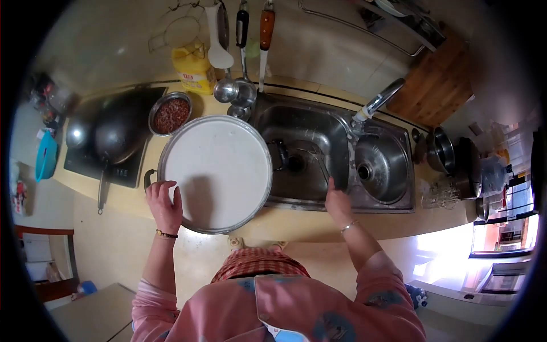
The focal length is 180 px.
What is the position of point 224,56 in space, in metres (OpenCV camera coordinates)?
(-0.127, -0.279, 0.343)

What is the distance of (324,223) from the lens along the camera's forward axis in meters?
0.565

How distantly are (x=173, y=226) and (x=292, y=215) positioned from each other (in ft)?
1.173

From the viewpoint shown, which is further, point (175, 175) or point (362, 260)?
point (175, 175)

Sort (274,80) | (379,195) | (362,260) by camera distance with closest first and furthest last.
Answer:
(362,260), (274,80), (379,195)

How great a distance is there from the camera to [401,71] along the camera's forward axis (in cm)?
41.9

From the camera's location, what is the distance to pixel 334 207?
1.563ft

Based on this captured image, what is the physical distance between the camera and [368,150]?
0.835 m

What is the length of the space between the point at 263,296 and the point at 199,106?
2.106 ft

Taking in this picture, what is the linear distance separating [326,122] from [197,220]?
2.069 feet

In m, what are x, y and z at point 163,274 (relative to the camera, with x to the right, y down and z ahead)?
(-0.243, 0.220, 0.269)

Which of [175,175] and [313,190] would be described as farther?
[313,190]

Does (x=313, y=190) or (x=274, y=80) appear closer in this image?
(x=274, y=80)

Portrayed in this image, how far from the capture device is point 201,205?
45.2cm

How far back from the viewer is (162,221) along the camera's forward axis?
312 millimetres

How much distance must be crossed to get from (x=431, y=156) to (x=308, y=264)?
1178 mm

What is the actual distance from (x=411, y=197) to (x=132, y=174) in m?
1.190

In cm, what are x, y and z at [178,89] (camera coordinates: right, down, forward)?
(-41.3, -34.6, 59.0)

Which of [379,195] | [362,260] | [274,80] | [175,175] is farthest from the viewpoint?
[379,195]

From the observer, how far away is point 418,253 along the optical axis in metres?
2.032

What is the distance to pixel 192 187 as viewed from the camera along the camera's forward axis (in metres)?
0.461

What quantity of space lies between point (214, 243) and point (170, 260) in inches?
39.05

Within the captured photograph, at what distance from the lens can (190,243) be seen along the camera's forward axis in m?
1.209
